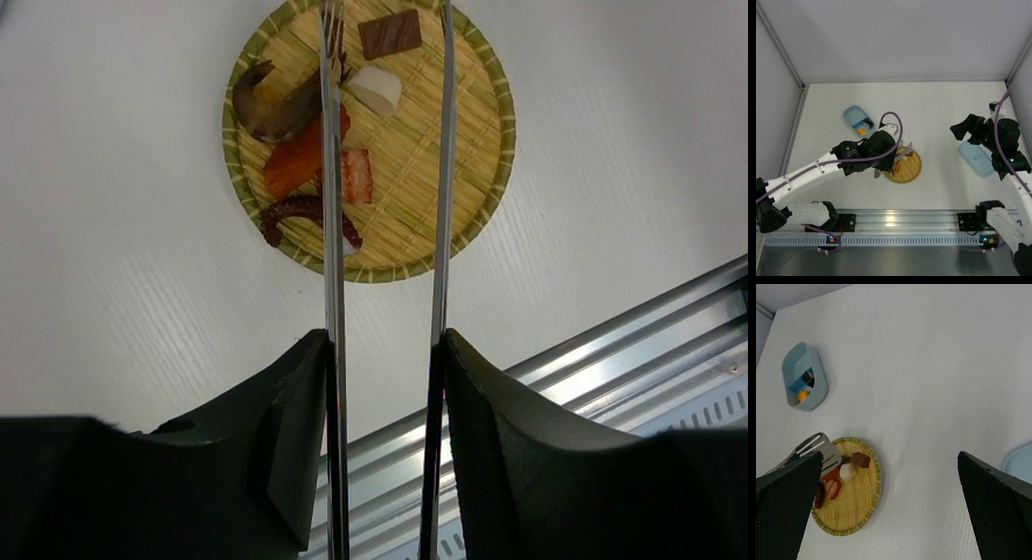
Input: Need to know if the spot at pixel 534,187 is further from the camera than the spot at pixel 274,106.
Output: Yes.
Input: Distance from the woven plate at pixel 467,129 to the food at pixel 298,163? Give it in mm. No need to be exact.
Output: 110
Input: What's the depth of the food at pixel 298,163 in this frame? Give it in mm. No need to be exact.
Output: 263
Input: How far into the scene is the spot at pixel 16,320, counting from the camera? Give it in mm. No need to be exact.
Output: 293
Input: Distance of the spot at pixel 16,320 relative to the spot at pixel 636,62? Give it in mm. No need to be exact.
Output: 447
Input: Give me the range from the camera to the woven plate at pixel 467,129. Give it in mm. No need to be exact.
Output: 290
